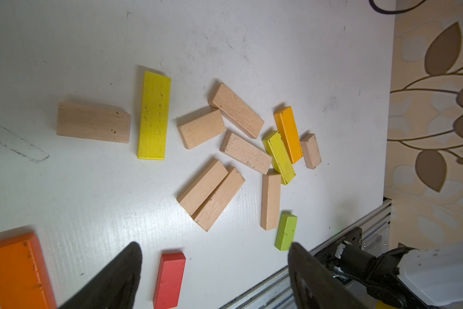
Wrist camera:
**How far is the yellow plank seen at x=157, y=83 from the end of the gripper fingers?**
17 centimetres

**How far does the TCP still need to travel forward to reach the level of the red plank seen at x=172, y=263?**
7 centimetres

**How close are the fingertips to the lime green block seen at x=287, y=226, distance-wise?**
26 centimetres

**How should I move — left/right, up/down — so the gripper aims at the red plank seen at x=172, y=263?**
Left by 5 centimetres; down by 12 centimetres

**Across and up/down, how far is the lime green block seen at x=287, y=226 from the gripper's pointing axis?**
Right by 13 centimetres; down by 16 centimetres

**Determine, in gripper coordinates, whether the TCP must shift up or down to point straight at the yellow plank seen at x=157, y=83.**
Up

